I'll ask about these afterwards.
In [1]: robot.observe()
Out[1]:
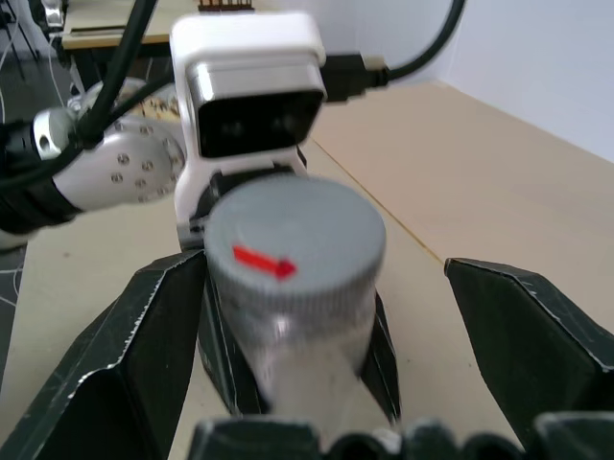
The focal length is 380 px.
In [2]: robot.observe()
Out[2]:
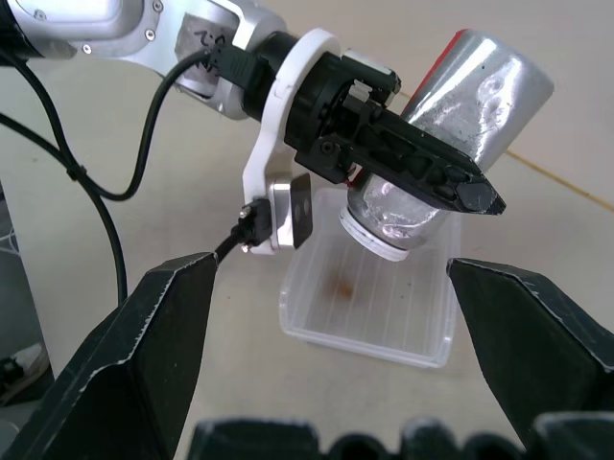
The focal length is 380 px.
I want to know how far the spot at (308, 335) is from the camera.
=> About 25.2 cm
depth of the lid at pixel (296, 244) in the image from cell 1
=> About 9.3 cm
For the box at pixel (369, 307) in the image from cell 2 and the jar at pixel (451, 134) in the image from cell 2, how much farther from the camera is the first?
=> About 8.7 cm
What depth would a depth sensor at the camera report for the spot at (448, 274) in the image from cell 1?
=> About 9.8 cm
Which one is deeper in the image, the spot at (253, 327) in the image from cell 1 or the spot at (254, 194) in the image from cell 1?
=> The spot at (254, 194) in the image from cell 1
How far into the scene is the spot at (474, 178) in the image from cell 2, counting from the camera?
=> About 15.6 cm
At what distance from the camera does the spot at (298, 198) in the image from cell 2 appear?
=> About 19.9 cm
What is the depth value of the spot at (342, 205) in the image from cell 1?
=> About 10.6 cm
